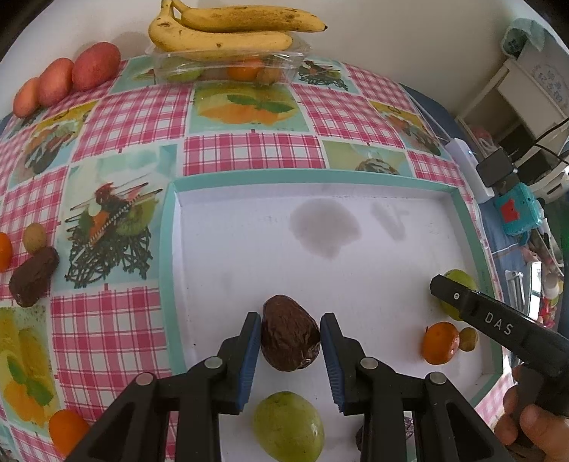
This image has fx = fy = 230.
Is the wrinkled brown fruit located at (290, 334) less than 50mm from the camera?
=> no
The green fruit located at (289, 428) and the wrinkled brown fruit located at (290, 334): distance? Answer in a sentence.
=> The green fruit located at (289, 428) and the wrinkled brown fruit located at (290, 334) sit about 50mm from each other.
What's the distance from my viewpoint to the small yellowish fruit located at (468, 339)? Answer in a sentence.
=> The estimated depth of the small yellowish fruit located at (468, 339) from the camera is 150mm.
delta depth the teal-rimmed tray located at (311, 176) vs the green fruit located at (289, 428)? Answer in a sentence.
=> The depth of the teal-rimmed tray located at (311, 176) exceeds that of the green fruit located at (289, 428) by 82mm.
